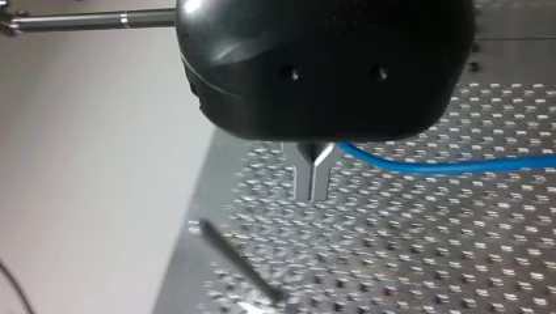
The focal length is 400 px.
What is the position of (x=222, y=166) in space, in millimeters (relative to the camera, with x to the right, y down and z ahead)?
(-67, -3, 444)

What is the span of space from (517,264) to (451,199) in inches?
2.91

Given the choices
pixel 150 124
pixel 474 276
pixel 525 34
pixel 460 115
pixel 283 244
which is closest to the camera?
pixel 474 276

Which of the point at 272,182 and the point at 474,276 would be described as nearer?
the point at 474,276

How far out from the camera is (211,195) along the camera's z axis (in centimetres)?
42.8

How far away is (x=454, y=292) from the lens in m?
0.324

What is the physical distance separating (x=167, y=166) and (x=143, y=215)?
6.3 centimetres

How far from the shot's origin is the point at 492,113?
1.315 ft

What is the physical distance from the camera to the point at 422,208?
36.7cm

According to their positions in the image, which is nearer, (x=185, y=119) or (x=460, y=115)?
(x=460, y=115)

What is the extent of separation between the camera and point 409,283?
33.6 centimetres

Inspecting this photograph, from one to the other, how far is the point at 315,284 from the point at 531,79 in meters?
0.305

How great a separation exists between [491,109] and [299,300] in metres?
0.268

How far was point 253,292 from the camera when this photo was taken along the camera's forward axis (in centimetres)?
36.3

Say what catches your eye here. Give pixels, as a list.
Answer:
- blue cable (453, 168)

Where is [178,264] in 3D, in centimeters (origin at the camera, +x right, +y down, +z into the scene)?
(-10.2, 9.5, 39.4)

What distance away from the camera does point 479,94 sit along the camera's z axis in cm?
41.9

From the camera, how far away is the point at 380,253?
355 mm
